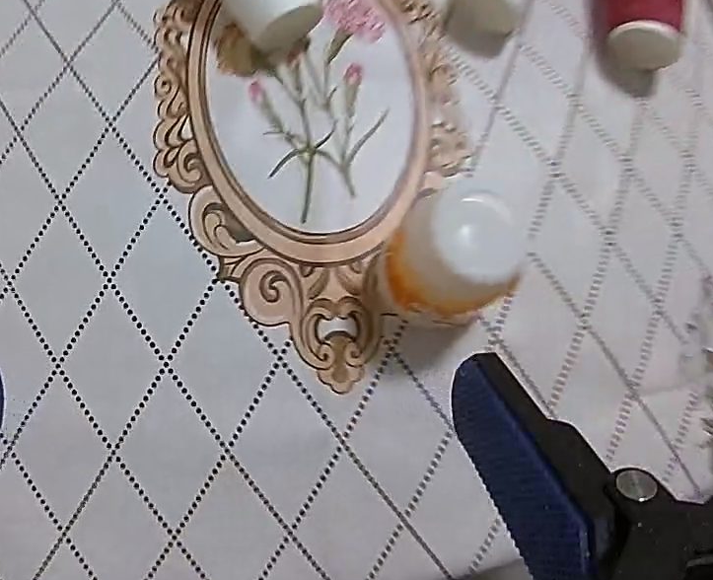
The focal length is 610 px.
[request] Guess how far point 302,529 is from the lens.
[reply] 34.4 cm
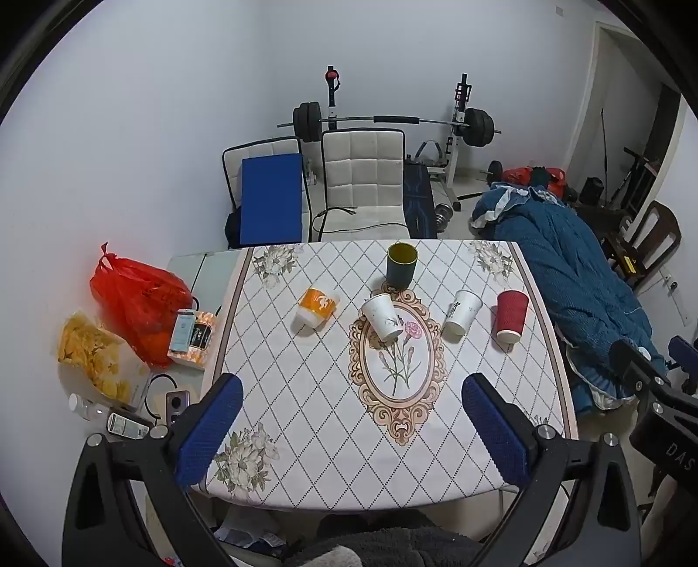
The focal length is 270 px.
[request] Guess how far point 179,436 is from the lens.
[reply] 6.5 cm
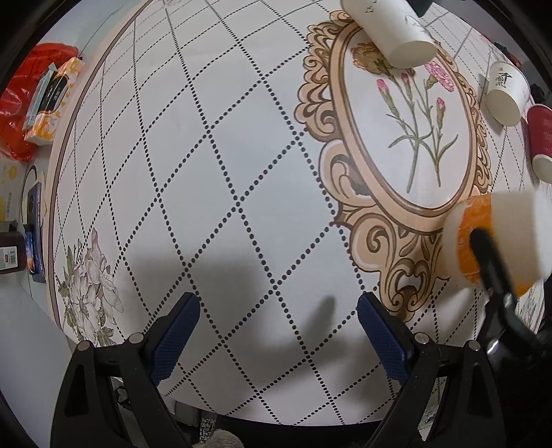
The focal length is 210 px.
[request] Guess how far point 298,168 is from the lens.
[reply] 19.0 cm
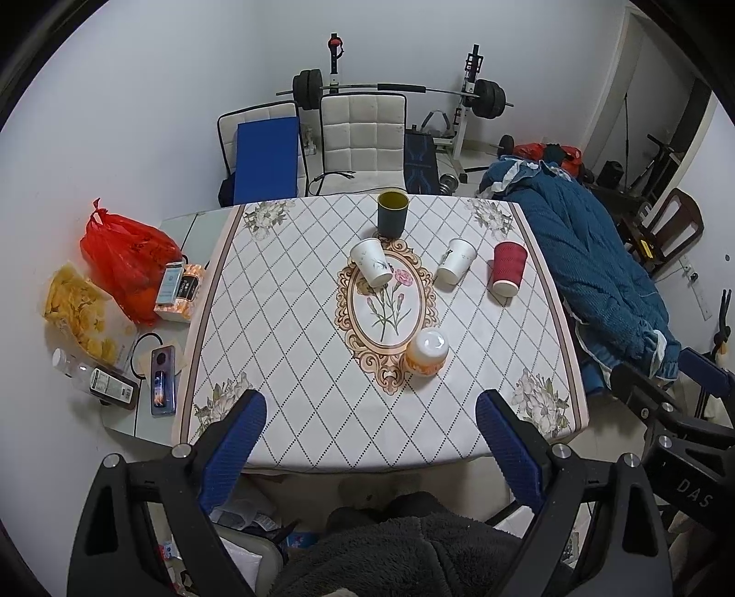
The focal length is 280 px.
[request] Guess how far point 148,311 is from the lens.
[reply] 53.0 cm
